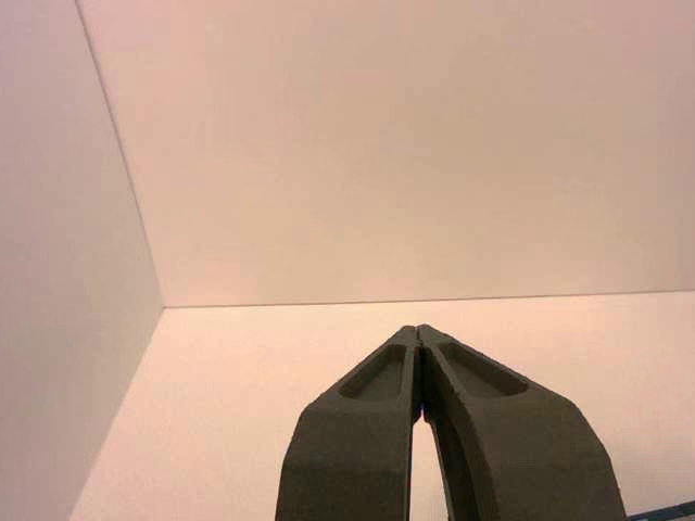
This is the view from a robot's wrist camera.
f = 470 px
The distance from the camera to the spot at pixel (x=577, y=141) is 61 centimeters.
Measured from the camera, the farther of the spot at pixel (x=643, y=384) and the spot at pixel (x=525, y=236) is the spot at pixel (x=525, y=236).
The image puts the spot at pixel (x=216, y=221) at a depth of 67 centimeters.
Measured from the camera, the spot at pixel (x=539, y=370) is 62 centimeters away.
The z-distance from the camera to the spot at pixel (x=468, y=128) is 60 centimeters.
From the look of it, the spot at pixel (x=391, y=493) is 7 centimeters from the camera.
